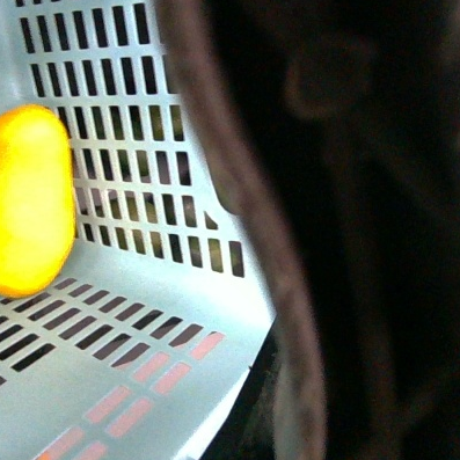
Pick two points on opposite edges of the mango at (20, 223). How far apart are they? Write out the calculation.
Physical size: about 11.6 cm
Edges: (13, 109), (25, 296)
Size in pixels = sqrt((25 - 13)^2 + (296 - 109)^2) = 187 px
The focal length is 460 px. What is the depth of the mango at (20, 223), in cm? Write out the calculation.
Depth = focal length * physical size / size in pixels = 460 * 11.6 / 187 = 28.5 cm
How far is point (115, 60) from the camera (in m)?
0.275
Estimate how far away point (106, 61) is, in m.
0.284
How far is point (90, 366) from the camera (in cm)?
25.4
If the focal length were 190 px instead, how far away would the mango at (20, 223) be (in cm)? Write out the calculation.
Depth = focal length * physical size / size in pixels = 190 * 11.6 / 187 = 11.8 cm
